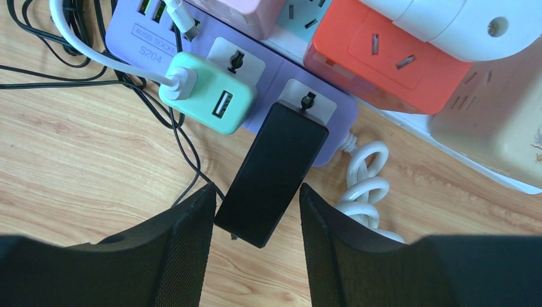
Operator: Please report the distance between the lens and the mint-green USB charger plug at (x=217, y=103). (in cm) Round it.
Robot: 13 cm
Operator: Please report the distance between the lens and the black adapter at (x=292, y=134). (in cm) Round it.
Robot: 13 cm
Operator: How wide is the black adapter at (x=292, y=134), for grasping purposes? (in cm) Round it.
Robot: 3 cm
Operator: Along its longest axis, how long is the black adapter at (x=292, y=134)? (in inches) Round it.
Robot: 3 in
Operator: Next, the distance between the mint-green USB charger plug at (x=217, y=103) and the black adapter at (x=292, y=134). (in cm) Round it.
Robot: 4 cm
